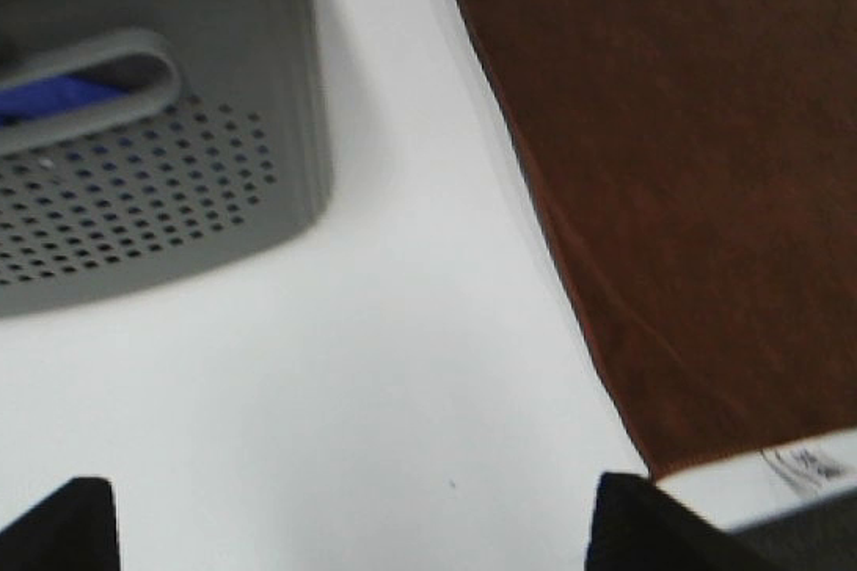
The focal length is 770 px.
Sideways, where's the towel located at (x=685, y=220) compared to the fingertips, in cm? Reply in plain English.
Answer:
That's 17.5 cm to the right.
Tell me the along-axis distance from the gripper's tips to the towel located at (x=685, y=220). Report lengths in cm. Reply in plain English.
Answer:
Roughly 29.0 cm ahead of the tips.
